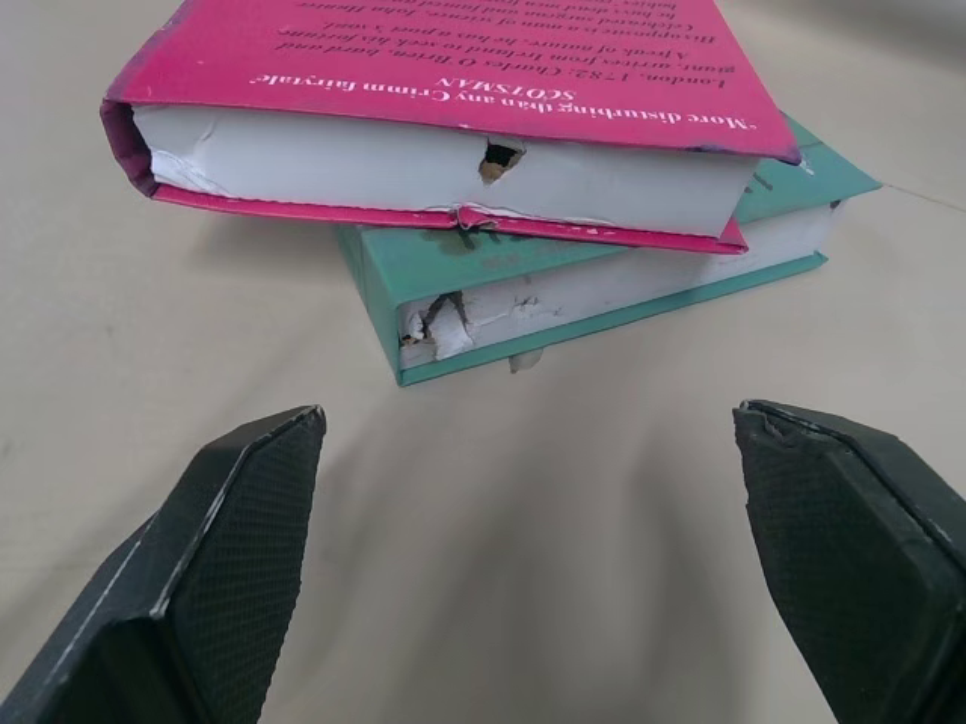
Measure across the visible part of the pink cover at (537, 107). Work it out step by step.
Actual size ≈ 15.7 cm
Endpoints: (104, 107), (775, 107)
Size in pixels = 775 - 104 = 671 px
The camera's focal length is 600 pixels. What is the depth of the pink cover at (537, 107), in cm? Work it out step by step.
Depth = focal length · actual size / size in pixels = 600 · 15.7 / 671 = 14.0 cm
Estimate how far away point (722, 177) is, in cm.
14.1
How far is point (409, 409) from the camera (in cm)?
14.9
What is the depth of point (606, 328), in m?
0.17
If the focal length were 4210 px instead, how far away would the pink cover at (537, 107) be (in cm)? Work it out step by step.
Depth = focal length · actual size / size in pixels = 4210 · 15.7 / 671 = 98.5 cm
